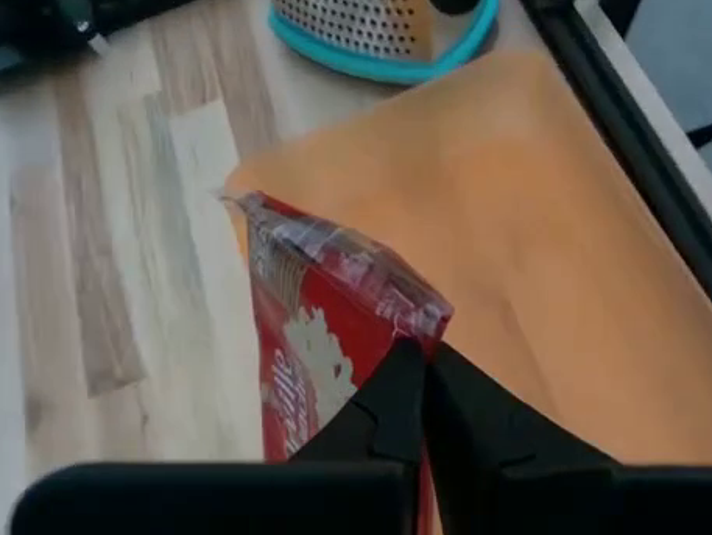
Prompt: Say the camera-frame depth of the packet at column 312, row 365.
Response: Maybe 5.6 in.

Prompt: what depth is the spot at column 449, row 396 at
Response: Maybe 3.1 in.

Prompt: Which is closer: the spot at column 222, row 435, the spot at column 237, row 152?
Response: the spot at column 222, row 435

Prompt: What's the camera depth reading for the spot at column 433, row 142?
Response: 13.0 in, roughly.

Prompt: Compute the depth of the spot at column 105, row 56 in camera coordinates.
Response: About 16.4 in from the camera.

